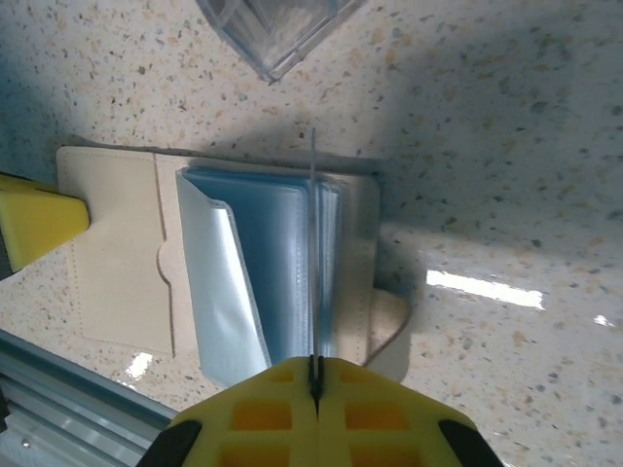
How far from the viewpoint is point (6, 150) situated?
0.214m

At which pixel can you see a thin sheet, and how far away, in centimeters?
[313, 243], 12.7 centimeters

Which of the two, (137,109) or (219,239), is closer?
(219,239)

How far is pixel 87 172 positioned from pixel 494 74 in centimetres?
18.7

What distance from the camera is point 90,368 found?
0.256m

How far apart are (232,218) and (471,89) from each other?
0.084 metres

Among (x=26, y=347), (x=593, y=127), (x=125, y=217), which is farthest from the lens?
(x=26, y=347)

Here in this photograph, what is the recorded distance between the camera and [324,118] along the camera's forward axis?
131mm

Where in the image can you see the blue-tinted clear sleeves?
(282, 263)

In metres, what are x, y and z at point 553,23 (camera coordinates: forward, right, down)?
(0.097, 0.062, -0.055)

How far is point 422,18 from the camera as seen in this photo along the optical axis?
10.9cm

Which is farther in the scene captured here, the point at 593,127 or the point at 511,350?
the point at 511,350

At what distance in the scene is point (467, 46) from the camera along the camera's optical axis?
0.349 ft

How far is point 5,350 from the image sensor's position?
1.050 ft

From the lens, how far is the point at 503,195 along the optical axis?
11.5cm

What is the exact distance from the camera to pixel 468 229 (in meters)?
0.123

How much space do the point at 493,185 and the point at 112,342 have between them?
0.230m

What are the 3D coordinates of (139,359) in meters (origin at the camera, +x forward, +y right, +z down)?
(0.228, -0.104, 0.073)

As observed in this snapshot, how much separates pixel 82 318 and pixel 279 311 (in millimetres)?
173
